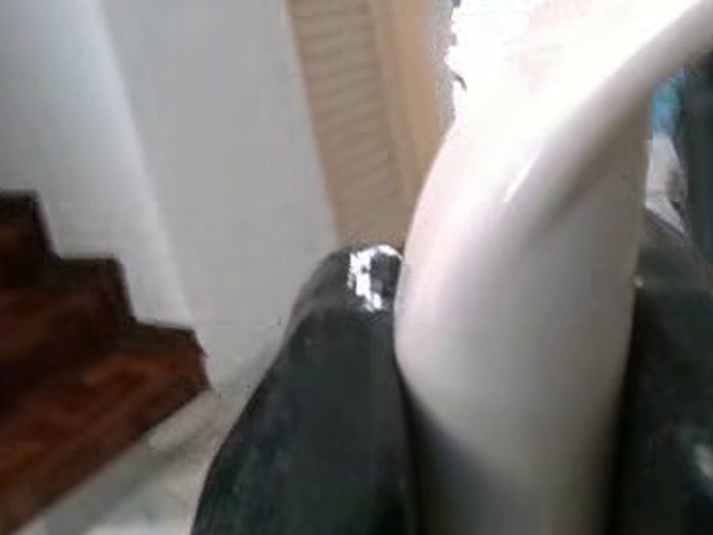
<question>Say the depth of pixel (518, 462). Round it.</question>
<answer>About 0.06m</answer>
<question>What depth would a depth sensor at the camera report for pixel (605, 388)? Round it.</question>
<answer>About 0.06m</answer>
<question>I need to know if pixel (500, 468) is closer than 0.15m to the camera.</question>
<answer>Yes</answer>
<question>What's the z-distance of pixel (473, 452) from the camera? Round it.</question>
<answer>About 0.07m</answer>
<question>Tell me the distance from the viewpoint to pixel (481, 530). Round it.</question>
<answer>About 0.07m</answer>
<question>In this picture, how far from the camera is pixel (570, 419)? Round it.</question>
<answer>About 0.06m</answer>
